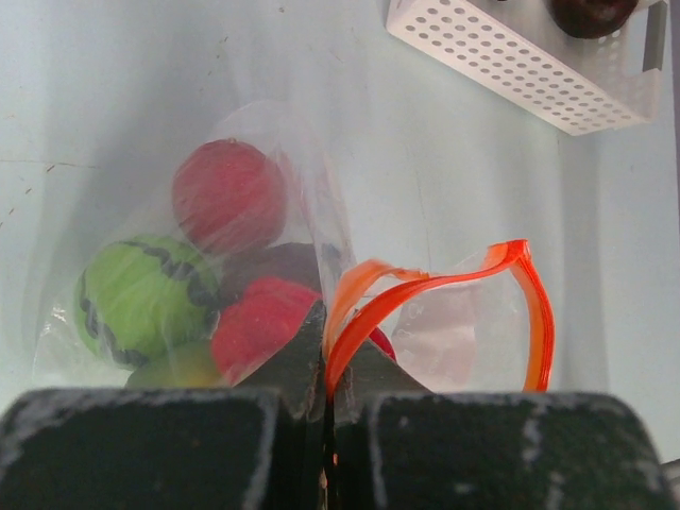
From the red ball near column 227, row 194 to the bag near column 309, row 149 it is 94 mm.
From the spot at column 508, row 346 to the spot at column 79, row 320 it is 382 mm.
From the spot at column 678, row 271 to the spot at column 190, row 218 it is 637 mm.
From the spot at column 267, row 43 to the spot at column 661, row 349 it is 598 mm.
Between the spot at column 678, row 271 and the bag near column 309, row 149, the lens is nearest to the bag near column 309, row 149.
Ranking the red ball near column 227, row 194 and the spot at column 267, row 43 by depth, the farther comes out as the spot at column 267, row 43.
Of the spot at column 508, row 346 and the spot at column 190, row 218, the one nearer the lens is the spot at column 190, row 218.
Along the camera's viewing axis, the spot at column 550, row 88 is 437 mm out.
